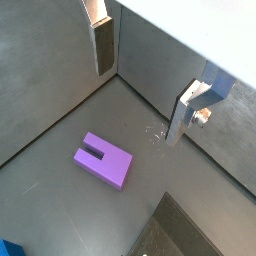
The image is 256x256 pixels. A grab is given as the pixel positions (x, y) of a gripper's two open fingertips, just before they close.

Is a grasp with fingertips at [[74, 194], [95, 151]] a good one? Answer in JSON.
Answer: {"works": false, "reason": "finger_hits_object"}

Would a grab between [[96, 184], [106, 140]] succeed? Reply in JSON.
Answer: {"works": true}

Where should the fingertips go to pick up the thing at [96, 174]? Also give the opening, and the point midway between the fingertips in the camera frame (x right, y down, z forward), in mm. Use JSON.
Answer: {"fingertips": [[94, 183], [112, 143]], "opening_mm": 74, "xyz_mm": [-41, 49, 308]}

